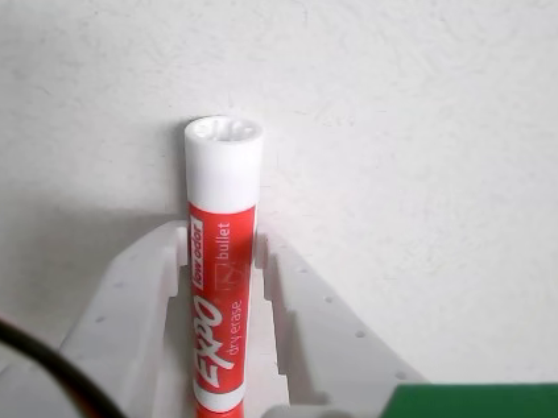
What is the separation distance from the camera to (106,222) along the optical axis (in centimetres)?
14.4

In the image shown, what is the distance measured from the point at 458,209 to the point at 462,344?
0.202 feet

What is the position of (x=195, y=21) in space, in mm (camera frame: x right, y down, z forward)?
(-22, -51, 120)

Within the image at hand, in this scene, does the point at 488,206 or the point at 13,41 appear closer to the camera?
the point at 13,41

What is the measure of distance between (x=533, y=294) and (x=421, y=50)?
106 mm

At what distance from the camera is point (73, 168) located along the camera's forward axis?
13.4cm

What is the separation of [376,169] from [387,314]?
60 millimetres

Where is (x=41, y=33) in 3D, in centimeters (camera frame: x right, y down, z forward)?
(-6.3, -4.7, 11.4)

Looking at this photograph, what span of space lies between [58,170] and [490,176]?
5.44 inches

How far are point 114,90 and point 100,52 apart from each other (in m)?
0.011

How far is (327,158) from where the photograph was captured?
147 millimetres

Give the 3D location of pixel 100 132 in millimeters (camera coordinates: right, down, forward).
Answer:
(-53, -23, 130)

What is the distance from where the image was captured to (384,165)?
151 millimetres

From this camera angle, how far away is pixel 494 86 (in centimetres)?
14.5

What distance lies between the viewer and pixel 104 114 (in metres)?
0.128

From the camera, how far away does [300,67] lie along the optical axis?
0.430 feet

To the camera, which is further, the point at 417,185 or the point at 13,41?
the point at 417,185

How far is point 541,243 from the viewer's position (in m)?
0.174

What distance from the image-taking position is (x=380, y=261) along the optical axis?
6.65 inches

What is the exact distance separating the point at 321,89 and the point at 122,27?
0.059 metres

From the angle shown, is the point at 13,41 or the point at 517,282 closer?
the point at 13,41
